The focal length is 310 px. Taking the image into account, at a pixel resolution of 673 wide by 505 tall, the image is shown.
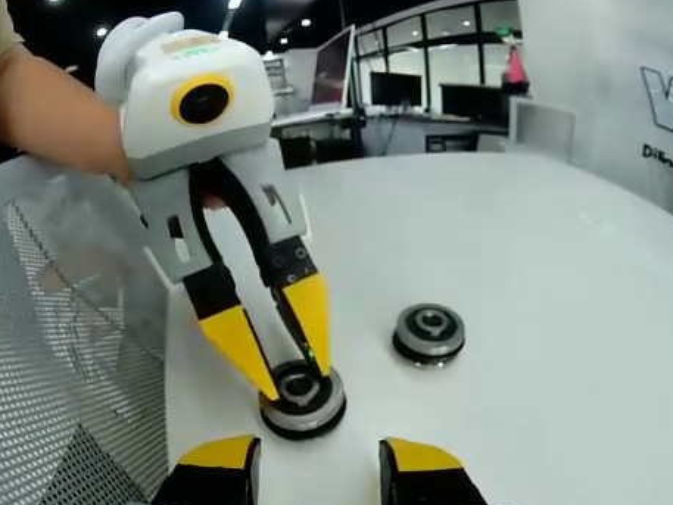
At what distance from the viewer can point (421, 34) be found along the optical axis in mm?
3261

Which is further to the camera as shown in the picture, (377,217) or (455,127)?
(455,127)

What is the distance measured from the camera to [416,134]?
2.004 meters

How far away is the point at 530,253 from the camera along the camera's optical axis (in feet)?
0.943

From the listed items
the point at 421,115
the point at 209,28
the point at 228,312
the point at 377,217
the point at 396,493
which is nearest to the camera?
the point at 396,493

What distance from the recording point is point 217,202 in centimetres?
19.1

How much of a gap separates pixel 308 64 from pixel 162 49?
192.54 inches

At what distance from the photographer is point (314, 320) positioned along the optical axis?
0.144 meters

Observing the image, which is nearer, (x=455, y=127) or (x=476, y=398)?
(x=476, y=398)

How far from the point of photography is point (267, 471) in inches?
4.51

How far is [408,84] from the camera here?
2.379 meters

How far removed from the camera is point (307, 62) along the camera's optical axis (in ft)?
13.485

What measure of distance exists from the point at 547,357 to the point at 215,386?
213 mm

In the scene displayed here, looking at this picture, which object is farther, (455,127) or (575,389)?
(455,127)

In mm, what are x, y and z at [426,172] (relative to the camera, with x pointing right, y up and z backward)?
(175, 157, -578)

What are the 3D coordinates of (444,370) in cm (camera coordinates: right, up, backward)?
(6.4, -6.8, -16.6)

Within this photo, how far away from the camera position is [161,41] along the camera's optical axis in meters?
0.104

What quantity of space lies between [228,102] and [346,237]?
8.71 inches

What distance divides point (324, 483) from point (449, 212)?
1.159ft

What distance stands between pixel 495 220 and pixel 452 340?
0.266 metres

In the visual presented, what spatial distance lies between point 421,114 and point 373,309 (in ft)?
8.437

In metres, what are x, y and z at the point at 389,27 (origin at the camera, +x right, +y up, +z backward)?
(0.804, 3.303, -3.621)

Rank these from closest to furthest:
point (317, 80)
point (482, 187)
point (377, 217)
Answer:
point (377, 217)
point (482, 187)
point (317, 80)
